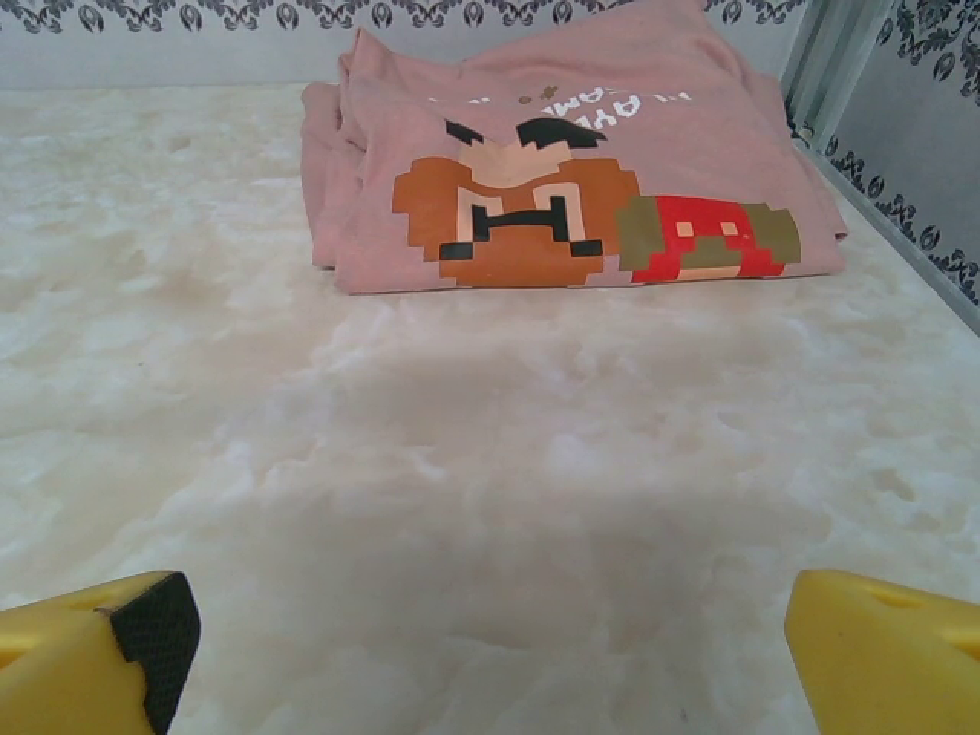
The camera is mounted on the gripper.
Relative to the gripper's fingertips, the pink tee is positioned 3 cm to the right, 4 cm up and 22 cm forward.
